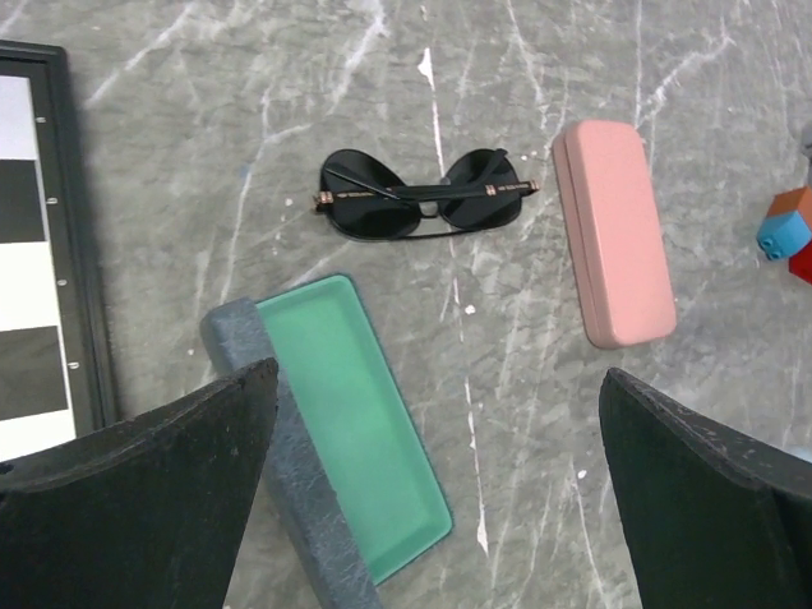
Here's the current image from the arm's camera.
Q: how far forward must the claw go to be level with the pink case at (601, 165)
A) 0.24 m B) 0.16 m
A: A
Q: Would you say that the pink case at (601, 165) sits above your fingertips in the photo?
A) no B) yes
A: B
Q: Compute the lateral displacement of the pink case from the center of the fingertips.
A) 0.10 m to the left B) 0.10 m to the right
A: B
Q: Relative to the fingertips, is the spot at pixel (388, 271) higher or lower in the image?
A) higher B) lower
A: A
